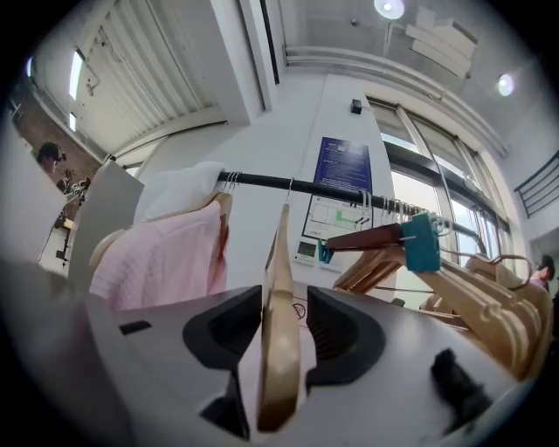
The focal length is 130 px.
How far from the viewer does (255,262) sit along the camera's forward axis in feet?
1.75

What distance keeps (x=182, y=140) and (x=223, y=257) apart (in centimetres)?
153.1

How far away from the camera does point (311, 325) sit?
9.9 cm

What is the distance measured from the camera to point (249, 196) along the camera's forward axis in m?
0.66

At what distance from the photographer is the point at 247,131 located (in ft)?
3.12

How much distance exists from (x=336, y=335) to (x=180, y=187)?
344mm

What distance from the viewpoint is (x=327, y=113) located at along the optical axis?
3.043ft

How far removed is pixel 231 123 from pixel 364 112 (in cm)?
127.4

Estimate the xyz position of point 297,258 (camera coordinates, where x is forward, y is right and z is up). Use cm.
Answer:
(50.2, 6.7, -14.0)

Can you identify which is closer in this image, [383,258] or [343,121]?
[383,258]

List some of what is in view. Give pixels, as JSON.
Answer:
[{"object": "hanger", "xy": [280, 340]}]

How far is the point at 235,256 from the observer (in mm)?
549

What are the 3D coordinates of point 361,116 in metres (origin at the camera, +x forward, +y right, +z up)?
(0.870, 0.717, 0.946)

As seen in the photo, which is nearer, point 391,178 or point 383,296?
point 383,296

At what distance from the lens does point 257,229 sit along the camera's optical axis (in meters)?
0.58

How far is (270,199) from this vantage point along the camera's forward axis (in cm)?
63.4

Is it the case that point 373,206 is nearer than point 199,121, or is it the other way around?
point 373,206

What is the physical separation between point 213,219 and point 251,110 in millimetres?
1233
